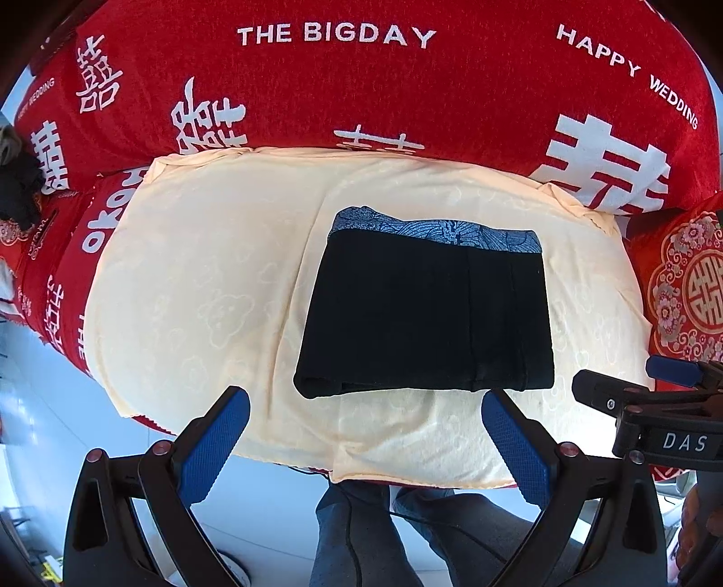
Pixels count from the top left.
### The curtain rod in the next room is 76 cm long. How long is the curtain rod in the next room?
The curtain rod in the next room is 76 cm long.

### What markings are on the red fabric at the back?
It has white Chinese characters and English lettering, including a wedding greeting.

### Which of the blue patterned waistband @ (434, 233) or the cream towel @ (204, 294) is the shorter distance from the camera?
the blue patterned waistband

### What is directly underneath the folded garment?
A pale peach or cream cloth.

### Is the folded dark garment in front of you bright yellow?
No, the folded garment is black with a blue patterned band.

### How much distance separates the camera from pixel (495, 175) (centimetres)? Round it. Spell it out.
forty-two centimetres

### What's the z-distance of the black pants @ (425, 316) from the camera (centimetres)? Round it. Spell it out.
twenty-seven centimetres

